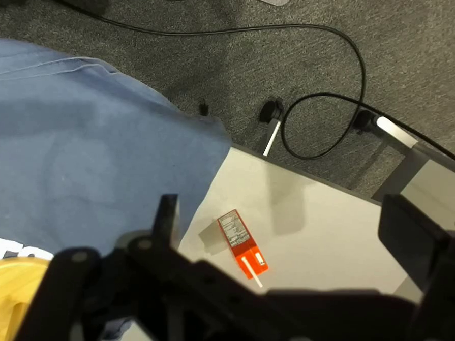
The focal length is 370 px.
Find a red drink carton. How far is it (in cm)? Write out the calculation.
Location: (247, 247)
Edge pixels: (225, 215), (258, 274)
Size in the image = √((258 − 225)² + (274 − 215)²) = 68 px
Physical size ≈ 9.7 cm
Depth = focal length × physical size / size in the image = 370 × 9.7 / 68 = 52.8 cm
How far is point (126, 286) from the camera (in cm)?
11.4
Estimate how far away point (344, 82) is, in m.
1.352
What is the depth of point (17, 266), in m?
0.494
